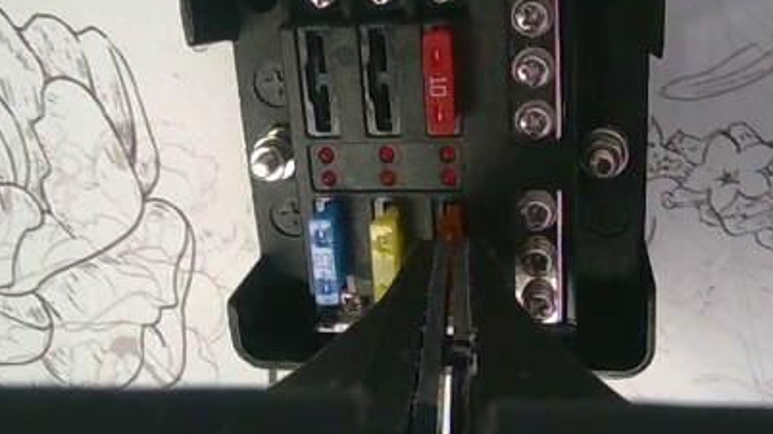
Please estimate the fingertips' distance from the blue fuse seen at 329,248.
approx 2.1 centimeters
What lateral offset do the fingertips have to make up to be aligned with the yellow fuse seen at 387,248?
Looks like 0.9 centimeters to the left.
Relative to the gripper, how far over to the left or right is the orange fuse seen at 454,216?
0.5 centimeters to the right.
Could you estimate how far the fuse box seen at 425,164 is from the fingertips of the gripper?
It's 1.9 centimeters.
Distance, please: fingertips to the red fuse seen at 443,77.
About 3.6 centimeters straight-line.
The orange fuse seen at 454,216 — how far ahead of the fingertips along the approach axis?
It's 0.9 centimeters.
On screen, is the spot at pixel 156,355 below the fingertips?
Yes.
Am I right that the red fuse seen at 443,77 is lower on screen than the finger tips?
No.
